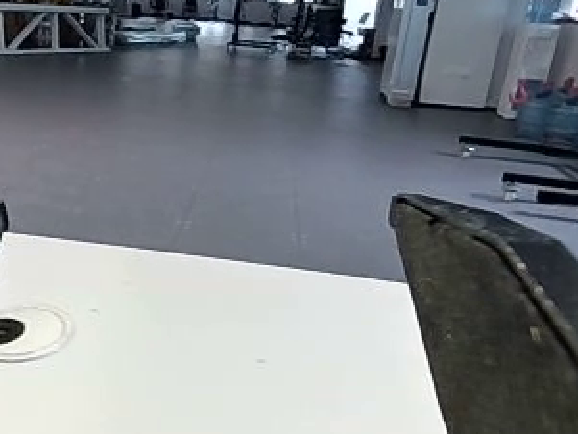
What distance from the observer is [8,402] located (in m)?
0.283

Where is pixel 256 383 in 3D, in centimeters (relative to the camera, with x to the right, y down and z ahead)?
(-1.9, 9.3, 33.7)

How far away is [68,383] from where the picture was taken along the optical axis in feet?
1.003

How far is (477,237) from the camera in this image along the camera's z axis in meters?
0.079

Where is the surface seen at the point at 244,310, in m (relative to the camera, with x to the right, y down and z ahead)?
(-0.031, 0.064, 0.409)

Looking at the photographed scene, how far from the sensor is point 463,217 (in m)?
0.085

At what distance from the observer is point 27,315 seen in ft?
1.163

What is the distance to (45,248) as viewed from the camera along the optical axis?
1.450 feet

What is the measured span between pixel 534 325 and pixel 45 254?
0.426 meters

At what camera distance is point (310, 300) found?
1.429 feet

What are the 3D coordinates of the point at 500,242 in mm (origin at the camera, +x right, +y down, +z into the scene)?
(24, 3, 76)

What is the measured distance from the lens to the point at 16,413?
10.92 inches

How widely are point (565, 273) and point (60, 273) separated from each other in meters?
0.394

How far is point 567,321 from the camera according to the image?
66 mm
